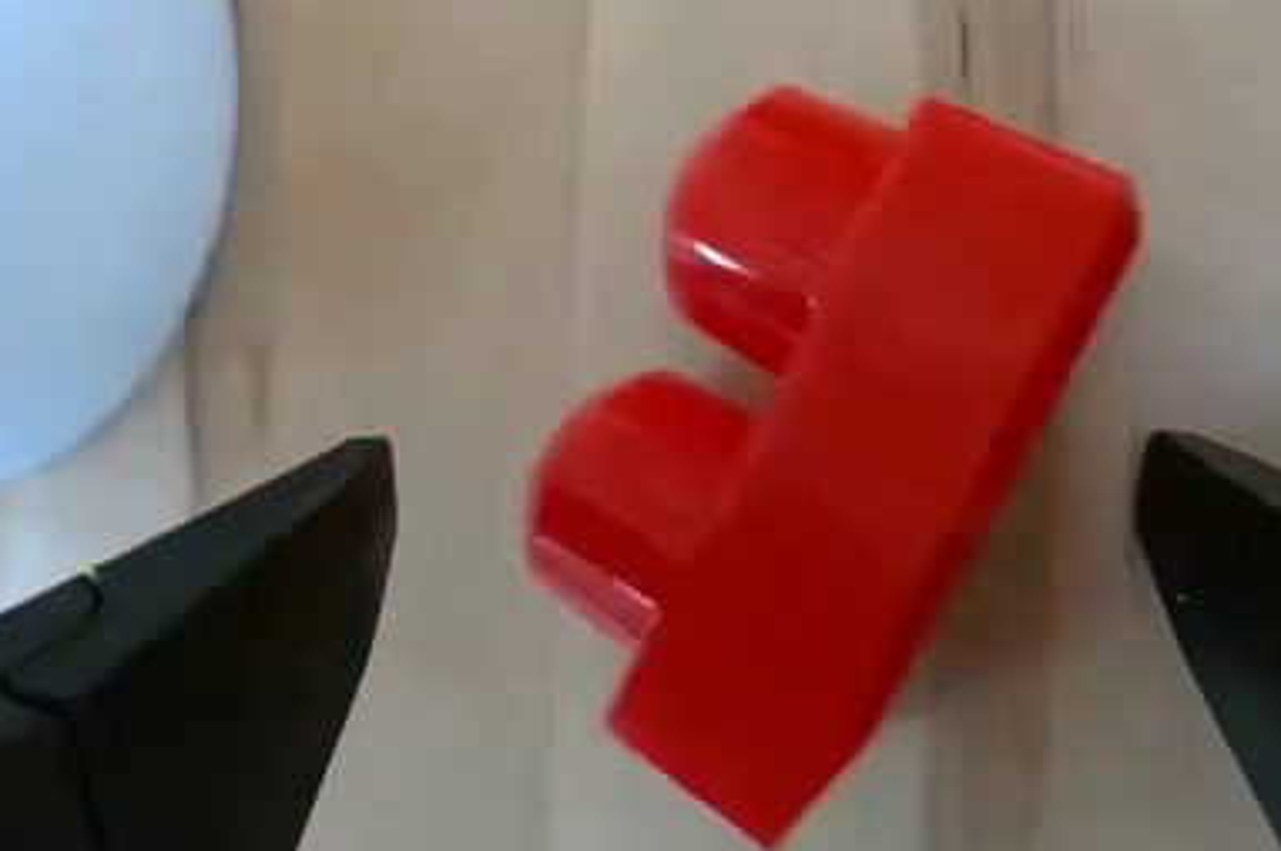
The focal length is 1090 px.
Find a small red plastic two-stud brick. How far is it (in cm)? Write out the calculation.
Position in the image: (893, 259)
Edge pixels: (631, 742), (961, 109)
Apparent size = √((961 − 631)² + (742 − 109)²) = 714 px
True size ≈ 6.2 cm
Depth = focal length × true size ÷ apparent size = 1090 × 6.2 ÷ 714 = 9.5 cm
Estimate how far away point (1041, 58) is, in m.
0.12
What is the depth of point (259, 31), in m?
0.15
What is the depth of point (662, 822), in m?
0.13
